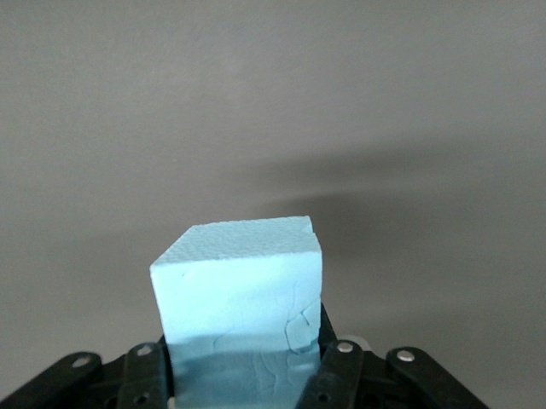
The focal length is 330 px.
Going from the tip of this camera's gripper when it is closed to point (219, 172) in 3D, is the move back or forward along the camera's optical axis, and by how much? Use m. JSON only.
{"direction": "forward", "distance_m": 0.154}

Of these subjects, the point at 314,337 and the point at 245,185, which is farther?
the point at 245,185

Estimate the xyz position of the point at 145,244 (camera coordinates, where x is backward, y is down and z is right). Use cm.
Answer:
(-34.1, 3.7, -13.5)

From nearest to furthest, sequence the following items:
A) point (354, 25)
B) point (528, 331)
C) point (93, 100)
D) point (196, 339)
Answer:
point (196, 339) < point (354, 25) < point (93, 100) < point (528, 331)

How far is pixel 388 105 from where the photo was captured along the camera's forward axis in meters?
0.30

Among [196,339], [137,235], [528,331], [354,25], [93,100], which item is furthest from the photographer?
[528,331]

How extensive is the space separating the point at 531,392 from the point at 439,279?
19.1 cm

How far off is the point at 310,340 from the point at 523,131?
0.31 meters

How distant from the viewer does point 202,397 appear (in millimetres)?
119

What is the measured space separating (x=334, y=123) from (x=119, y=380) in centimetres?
26.0

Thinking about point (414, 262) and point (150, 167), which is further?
point (414, 262)

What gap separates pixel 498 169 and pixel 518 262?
0.10 meters

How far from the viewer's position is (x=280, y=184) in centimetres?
32.0

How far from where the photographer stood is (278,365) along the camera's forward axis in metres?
0.12

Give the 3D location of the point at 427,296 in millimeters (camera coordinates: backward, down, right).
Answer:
(-351, 94, 162)

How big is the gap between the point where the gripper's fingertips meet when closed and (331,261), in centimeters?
19.0

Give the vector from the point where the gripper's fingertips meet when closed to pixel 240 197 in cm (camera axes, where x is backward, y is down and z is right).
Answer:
(-16.0, -7.3, -2.4)

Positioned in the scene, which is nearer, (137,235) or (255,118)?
(255,118)

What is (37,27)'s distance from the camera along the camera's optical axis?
284 millimetres

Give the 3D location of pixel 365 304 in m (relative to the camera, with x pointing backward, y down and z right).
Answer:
(-0.356, 0.104, 0.097)

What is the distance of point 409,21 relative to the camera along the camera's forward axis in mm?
276

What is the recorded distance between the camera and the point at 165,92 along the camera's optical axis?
297 mm

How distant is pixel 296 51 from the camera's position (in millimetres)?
285

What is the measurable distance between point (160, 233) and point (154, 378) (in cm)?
25.7

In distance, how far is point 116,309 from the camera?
0.36 metres

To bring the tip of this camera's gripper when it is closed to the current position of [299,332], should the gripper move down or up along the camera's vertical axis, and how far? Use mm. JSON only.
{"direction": "up", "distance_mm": 19}

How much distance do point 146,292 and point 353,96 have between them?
0.956 feet
